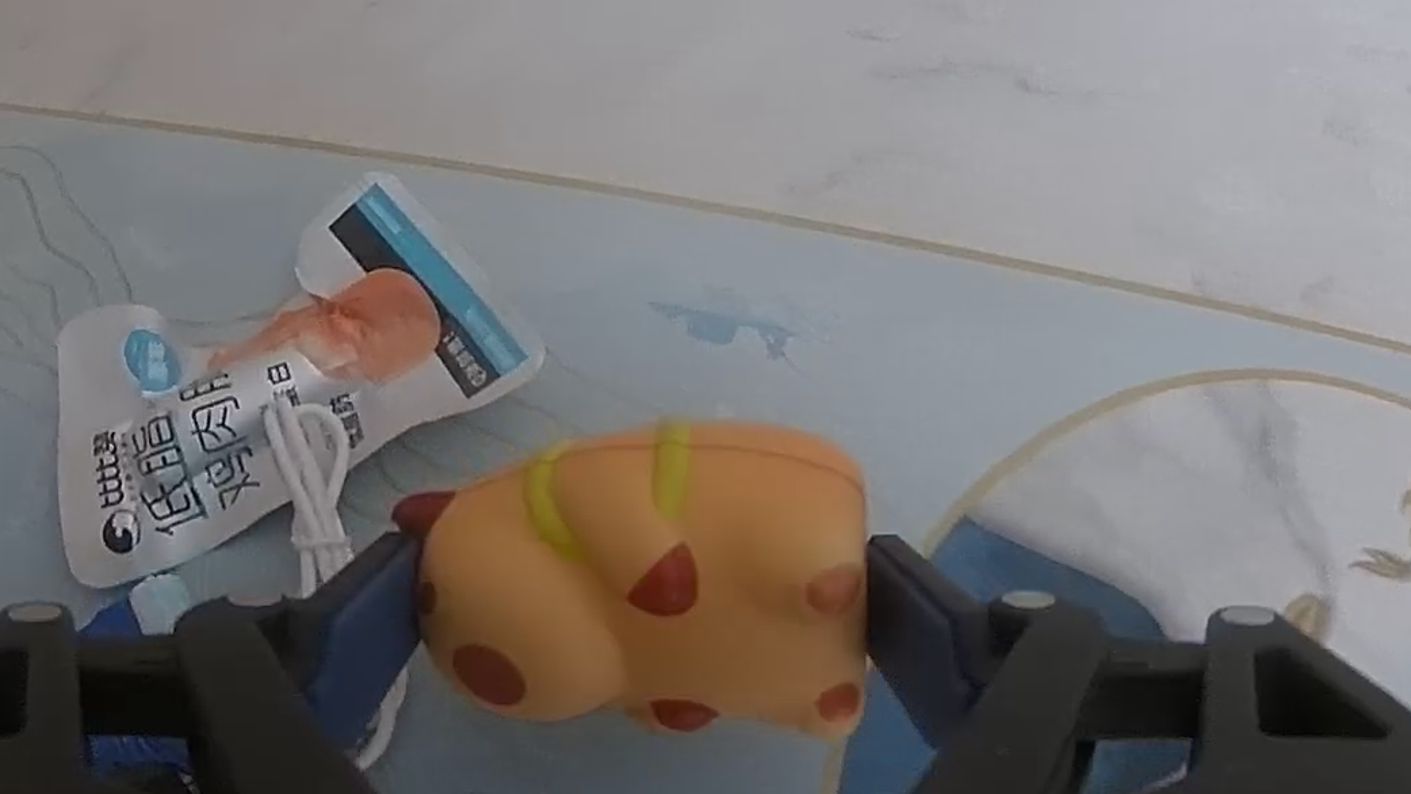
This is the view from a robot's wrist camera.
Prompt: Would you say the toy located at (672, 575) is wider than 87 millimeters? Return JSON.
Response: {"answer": false}

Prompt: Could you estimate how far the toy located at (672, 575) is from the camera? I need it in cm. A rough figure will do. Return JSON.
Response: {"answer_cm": 12}

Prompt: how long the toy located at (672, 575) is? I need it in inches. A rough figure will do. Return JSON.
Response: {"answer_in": 2}

